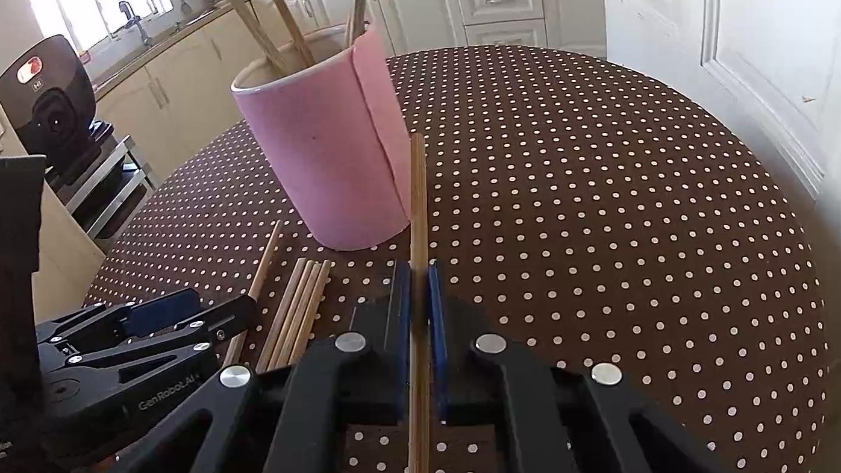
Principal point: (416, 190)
Prompt: How is the pink paper cup positioned relative to the camera? Give its x, y, z in cm, where the axes are x right, y down, z forward.
Response: (-4.1, -2.5, 16.7)

